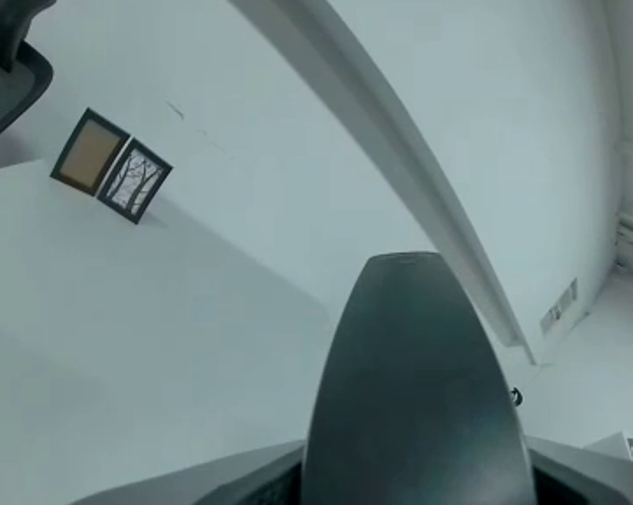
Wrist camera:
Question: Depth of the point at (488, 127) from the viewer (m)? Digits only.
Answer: 0.835

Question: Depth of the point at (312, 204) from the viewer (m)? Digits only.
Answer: 0.952

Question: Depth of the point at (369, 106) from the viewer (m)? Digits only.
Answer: 0.864

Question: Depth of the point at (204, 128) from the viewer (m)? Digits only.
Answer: 0.796

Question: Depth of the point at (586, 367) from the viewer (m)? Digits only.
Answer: 1.265

